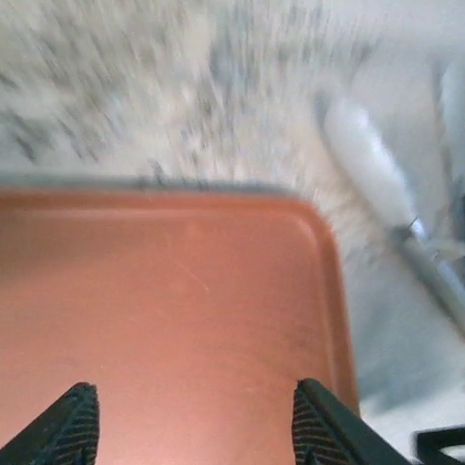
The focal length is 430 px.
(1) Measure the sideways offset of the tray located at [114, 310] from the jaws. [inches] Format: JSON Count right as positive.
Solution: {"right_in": -1.5}
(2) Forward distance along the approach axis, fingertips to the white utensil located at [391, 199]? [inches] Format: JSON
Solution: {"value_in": 7.8}
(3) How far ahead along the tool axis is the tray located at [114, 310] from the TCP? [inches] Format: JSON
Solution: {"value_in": 3.9}
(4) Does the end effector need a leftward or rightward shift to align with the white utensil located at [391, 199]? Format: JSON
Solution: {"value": "right"}
